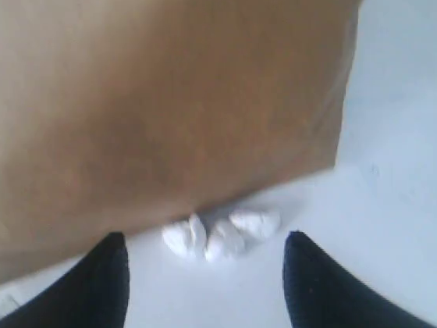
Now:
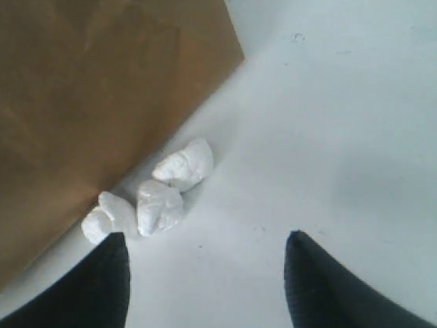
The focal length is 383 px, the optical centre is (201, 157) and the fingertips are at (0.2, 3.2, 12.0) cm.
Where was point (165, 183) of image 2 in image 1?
[237, 229]
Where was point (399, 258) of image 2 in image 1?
out of view
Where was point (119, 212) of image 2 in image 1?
[199, 235]
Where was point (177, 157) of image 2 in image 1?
[257, 216]
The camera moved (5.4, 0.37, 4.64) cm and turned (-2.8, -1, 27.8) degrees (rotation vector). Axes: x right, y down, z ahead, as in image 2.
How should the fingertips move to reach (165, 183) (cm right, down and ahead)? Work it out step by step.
In image 1: (237, 229)
Lens distortion: small
Corrected for the turn = (237, 229) rotated by (2.8, 1, -27.8) degrees = (268, 184)
Shift in x = 268 - 165 = 103 px
Pixels from centre = 268 - 201 = 67 px
Depth = (focal length * move right - pixels from centre * move ahead) / shift = (383 * 5.4 - 67 * 4.64) / 103 = (2068.2 - 310.88) / 103 = 1757.32 / 103 = 17.1 cm
Right of the camera = (x - centre x) * depth / focal length = (165 - 201) * 17.1 / 383 = -1.6 cm
Down from the camera = (y - centre y) * depth / focal length = (183 - 157) * 17.1 / 383 = 1.2 cm
Offset = (right, down, depth) - fingertips = (-1.6, 1.2, 17.1) - (0.2, 3.2, 12.0) = (-1.8, -2.0, 5.1) cm
If I closed now, would that point be between the fingertips? no
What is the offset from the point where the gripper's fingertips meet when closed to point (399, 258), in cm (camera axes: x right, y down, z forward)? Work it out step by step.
In image 1: out of view, so can't triangulate
Depth by eye: about 14.1 cm
Right of the camera = (x - centre x) * depth / focal length = (399 - 201) * 14.1 / 383 = 7.3 cm
Down from the camera = (y - centre y) * depth / focal length = (258 - 157) * 14.1 / 383 = 3.7 cm
Offset = (right, down, depth) - fingertips = (7.3, 3.7, 14.1) - (0.2, 3.2, 12.0) = (7.1, 0.5, 2.1) cm
If I closed now, would that point be between the fingertips? no
